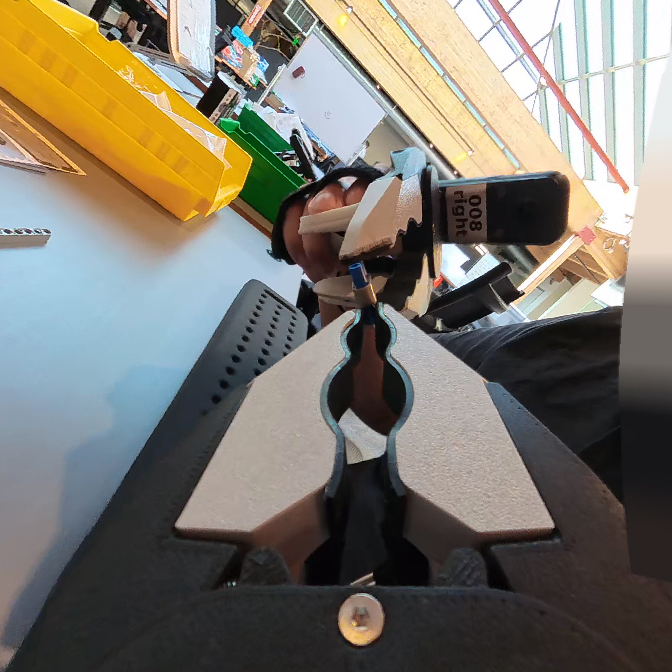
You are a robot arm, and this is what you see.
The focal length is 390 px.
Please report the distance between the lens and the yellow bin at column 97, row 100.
0.507 meters

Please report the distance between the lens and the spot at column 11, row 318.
0.272 meters

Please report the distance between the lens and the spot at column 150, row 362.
0.323 meters

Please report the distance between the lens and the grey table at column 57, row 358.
0.272 meters

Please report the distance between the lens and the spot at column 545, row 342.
0.334 meters

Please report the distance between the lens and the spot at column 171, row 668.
0.047 meters

